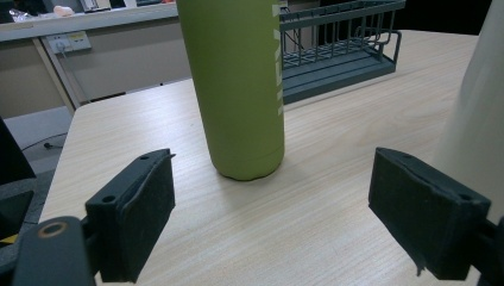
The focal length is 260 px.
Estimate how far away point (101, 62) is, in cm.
140.4
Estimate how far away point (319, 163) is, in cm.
24.1
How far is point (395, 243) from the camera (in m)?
0.164
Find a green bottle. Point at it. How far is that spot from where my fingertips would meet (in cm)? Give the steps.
Where the fingertips would meet: pixel (273, 160), depth ≈ 11.4 cm
Green bottle: pixel (230, 26), depth ≈ 16.2 cm
Ahead = object depth - fingertip depth = 16.2 - 11.4 = 4.8 cm
Right of the fingertips ≈ -2.3 cm
Down from the fingertips ≈ -8.0 cm
Distance = sqrt(ahead^2 + right^2 + down^2) = sqrt(4.8^2 + (-2.3)^2 + (-8.0)^2) = 9.6 cm
